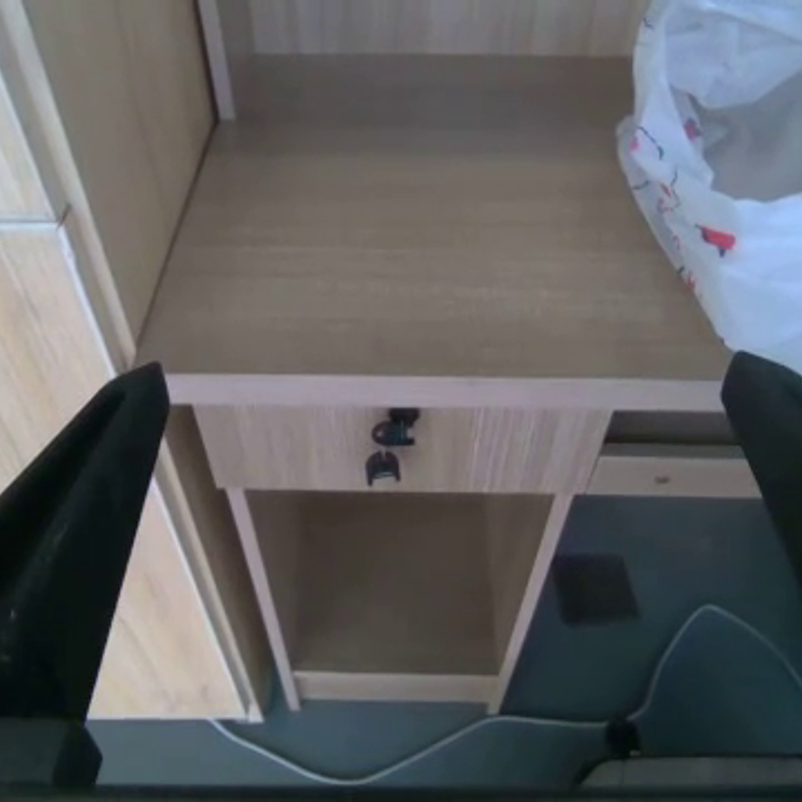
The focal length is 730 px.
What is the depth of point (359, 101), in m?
0.679
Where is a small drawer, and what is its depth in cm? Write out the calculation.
Location: (277, 446)
Endpoints: (205, 447), (597, 451)
Apparent size = √((597 - 205)² + (451 - 447)²) = 392 px
Physical size ≈ 28.7 cm
Distance from the camera = focal length · physical size / apparent size = 730 · 28.7 / 392 = 53.4 cm
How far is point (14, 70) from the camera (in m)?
0.324
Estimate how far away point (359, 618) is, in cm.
96.3
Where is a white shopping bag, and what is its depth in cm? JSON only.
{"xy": [763, 141], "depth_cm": 58.4}
